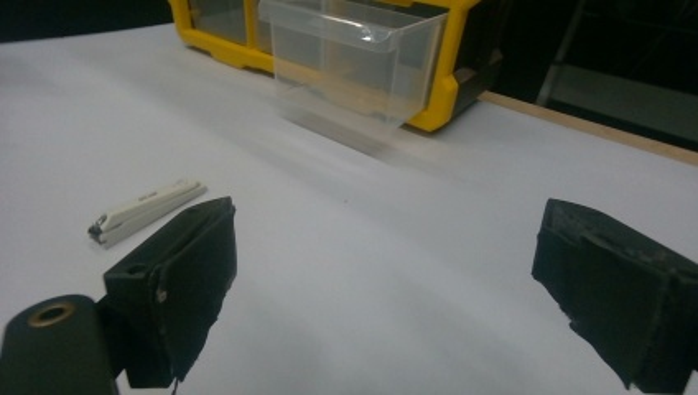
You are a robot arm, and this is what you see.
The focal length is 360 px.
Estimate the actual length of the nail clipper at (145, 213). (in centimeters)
7 centimeters.

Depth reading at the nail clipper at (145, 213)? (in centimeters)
21 centimeters.

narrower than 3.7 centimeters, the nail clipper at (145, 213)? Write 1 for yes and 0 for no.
1

